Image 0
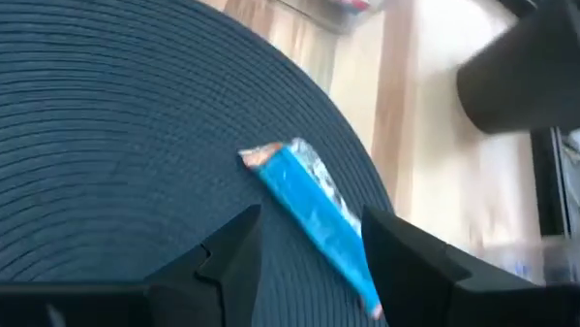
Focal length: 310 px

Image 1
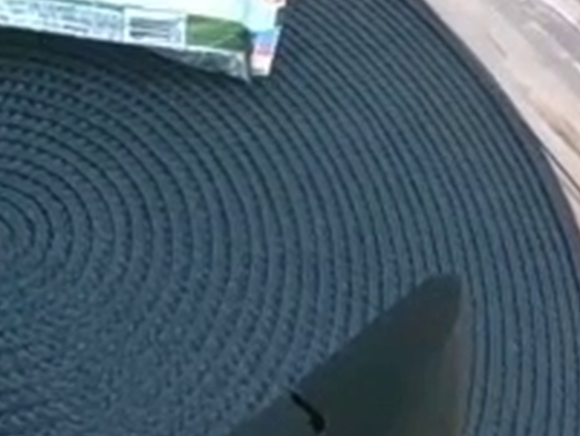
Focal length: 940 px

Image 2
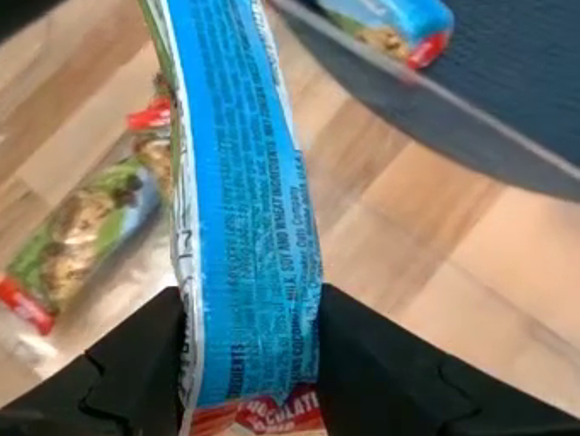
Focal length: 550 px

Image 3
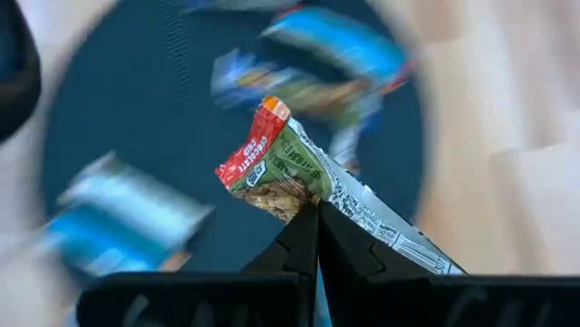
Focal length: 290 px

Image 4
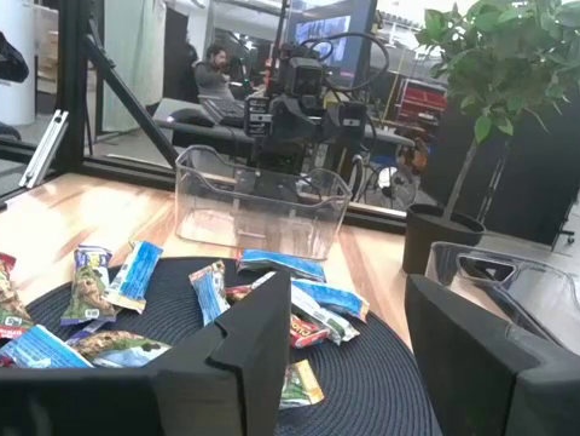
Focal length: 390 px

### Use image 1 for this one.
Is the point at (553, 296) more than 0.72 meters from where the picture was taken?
no

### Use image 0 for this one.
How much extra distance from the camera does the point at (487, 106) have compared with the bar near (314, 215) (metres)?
0.113

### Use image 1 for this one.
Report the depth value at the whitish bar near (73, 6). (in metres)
0.301

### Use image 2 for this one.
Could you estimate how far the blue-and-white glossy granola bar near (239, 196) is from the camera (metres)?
0.099

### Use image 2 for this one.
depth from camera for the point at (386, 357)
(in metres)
0.077

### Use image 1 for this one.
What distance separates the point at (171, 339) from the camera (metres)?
0.264

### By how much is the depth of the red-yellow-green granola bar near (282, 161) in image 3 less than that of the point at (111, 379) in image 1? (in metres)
0.150

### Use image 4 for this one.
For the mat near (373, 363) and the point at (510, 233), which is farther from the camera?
point at (510, 233)

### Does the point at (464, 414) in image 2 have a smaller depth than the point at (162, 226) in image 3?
yes

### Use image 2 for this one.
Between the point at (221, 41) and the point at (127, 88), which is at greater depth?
point at (127, 88)

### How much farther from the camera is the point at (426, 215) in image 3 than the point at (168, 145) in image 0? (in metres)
0.061

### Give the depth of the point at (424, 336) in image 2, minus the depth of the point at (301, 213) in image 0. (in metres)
0.056

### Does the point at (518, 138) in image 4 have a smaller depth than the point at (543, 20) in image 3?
no

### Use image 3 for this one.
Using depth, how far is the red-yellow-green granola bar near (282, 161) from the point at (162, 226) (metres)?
0.174

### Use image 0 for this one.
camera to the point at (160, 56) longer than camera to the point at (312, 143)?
no

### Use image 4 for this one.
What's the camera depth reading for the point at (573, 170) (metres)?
3.846

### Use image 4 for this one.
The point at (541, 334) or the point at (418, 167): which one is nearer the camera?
point at (541, 334)

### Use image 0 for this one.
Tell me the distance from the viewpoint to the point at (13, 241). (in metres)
0.124

